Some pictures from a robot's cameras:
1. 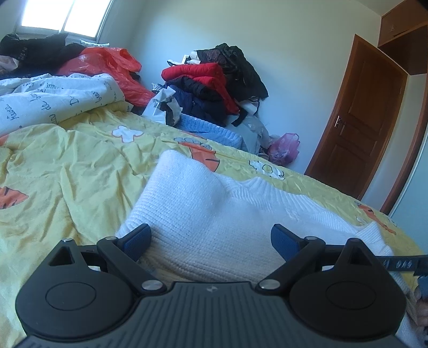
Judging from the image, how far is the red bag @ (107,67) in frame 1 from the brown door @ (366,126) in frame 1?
249 centimeters
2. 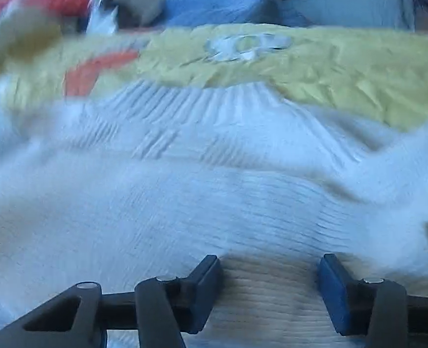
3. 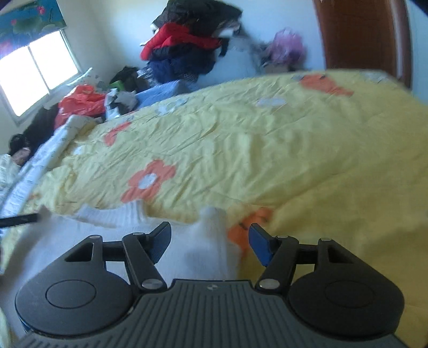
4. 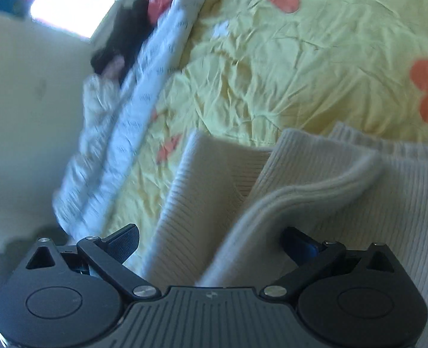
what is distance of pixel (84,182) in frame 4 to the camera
57 centimeters
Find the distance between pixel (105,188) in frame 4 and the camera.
57 centimeters
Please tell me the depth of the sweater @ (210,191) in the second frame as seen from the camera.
20 centimeters
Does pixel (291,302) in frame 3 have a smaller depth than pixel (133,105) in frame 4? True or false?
true
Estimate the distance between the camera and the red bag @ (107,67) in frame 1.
60 centimeters
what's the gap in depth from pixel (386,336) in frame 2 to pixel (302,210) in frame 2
11 centimeters
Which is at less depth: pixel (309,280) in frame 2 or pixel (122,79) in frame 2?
pixel (309,280) in frame 2
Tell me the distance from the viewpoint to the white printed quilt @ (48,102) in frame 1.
25 centimeters
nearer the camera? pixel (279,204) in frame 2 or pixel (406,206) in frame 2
pixel (406,206) in frame 2
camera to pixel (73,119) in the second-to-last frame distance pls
67 centimeters
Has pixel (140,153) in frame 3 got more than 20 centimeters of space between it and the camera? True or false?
true
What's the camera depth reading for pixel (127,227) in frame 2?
19 centimeters
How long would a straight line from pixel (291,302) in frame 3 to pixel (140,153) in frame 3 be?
40 centimeters
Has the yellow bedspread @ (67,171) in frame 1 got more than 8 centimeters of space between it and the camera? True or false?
true
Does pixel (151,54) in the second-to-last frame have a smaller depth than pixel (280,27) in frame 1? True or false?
true
